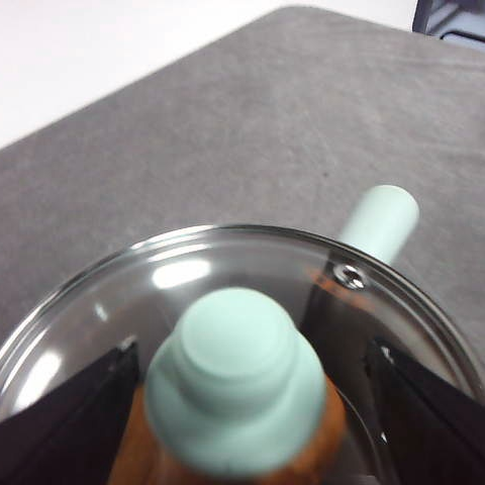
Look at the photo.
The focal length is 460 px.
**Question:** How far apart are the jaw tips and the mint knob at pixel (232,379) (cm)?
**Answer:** Close to 2.0 centimetres.

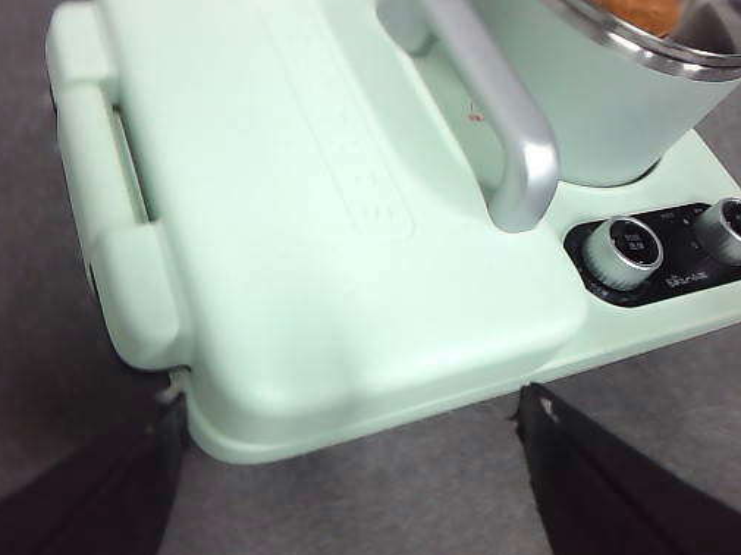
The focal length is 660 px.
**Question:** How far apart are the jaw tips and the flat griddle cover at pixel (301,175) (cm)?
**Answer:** Close to 16.4 centimetres.

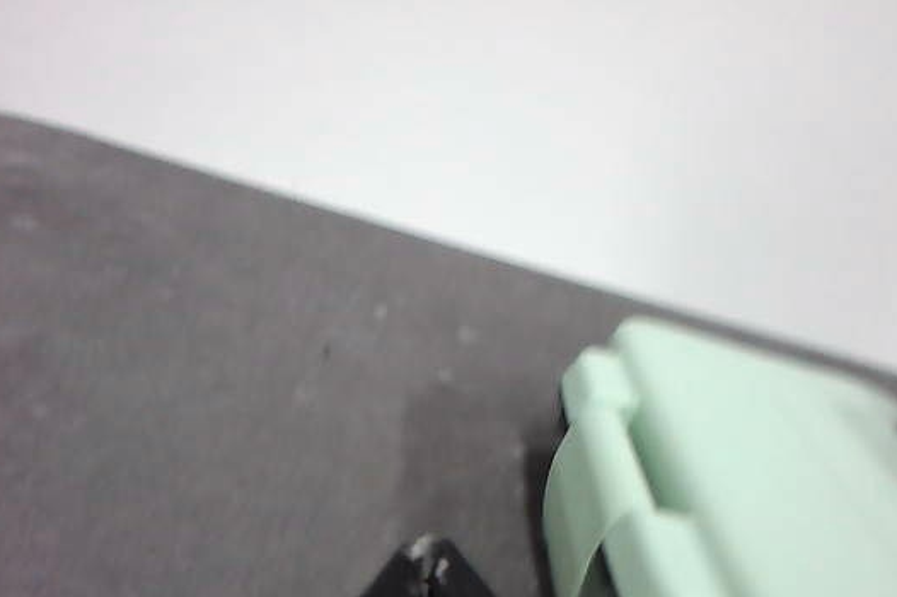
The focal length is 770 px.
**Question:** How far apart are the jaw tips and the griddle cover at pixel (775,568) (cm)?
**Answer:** Close to 16.7 centimetres.

